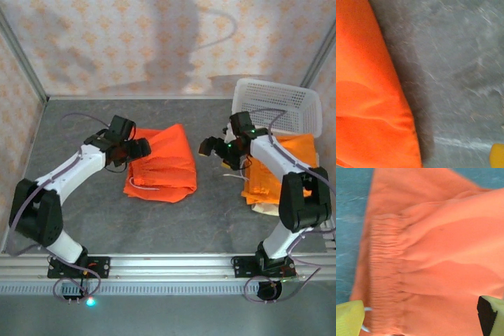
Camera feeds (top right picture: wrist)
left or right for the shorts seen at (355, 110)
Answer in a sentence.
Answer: Horizontally, the shorts seen at (355, 110) is offset from the gripper to the left.
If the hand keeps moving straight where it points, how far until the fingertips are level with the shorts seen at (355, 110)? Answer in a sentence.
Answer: The remaining forward travel before the fingers are even with the shorts seen at (355, 110) is 0.102 m.
